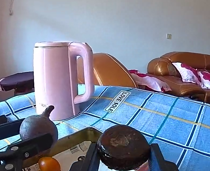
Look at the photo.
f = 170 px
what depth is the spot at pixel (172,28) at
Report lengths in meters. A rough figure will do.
approx. 2.6 m
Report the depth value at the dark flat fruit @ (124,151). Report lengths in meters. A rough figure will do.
approx. 0.1 m
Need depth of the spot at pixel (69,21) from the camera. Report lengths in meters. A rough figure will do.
approx. 2.2 m
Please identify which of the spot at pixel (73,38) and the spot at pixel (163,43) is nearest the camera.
the spot at pixel (73,38)
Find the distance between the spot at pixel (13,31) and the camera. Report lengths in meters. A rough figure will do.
approx. 2.0 m
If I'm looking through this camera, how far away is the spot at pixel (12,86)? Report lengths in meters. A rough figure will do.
approx. 1.6 m
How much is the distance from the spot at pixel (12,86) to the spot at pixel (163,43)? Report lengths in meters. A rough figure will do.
approx. 2.3 m
